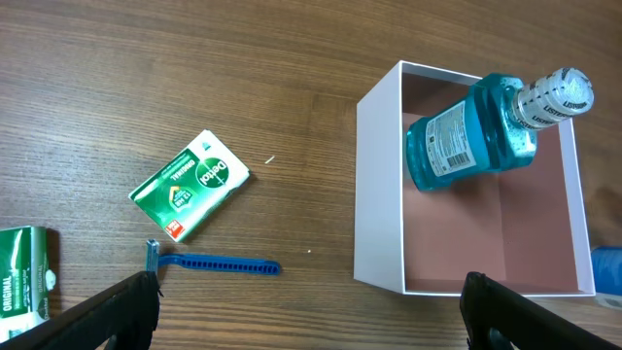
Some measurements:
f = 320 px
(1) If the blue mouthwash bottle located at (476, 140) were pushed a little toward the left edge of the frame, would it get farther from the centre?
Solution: No.
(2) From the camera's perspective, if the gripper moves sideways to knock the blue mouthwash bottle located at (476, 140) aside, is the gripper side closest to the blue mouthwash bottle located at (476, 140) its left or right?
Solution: Right.
